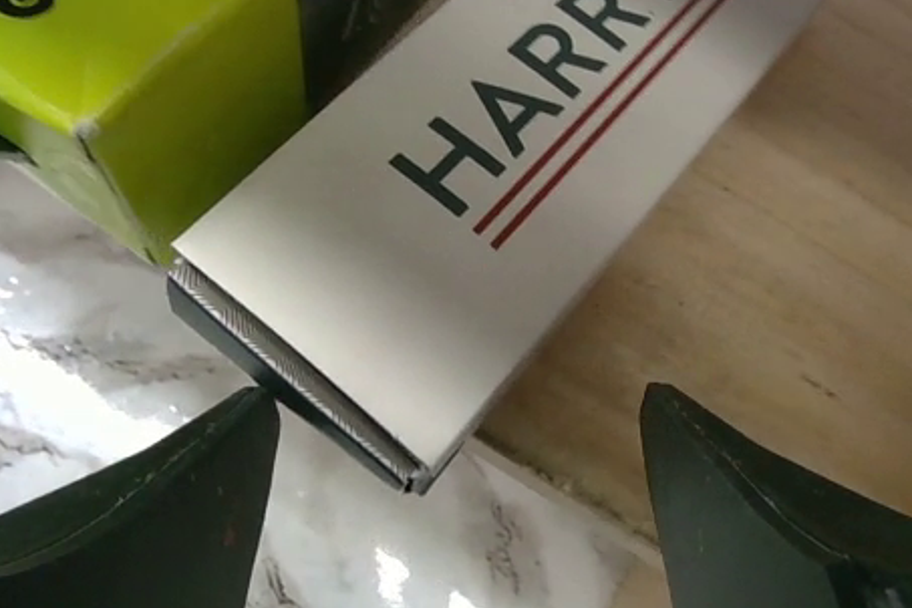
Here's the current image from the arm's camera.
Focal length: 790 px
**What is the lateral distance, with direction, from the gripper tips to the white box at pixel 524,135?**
Estimate: 0.013 meters to the right.

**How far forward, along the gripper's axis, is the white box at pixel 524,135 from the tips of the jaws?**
The white box at pixel 524,135 is 0.035 meters ahead.

